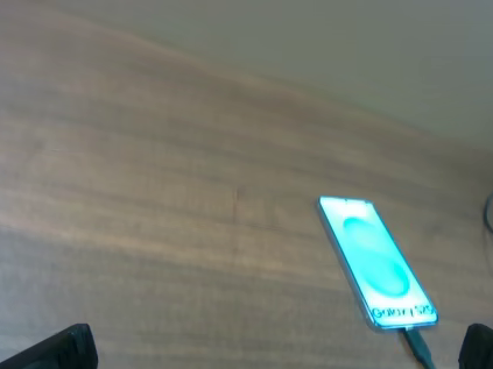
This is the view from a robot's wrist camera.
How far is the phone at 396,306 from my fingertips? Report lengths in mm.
About 236 millimeters.

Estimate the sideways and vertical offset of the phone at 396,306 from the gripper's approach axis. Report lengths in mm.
93 millimeters right / 133 millimeters down.

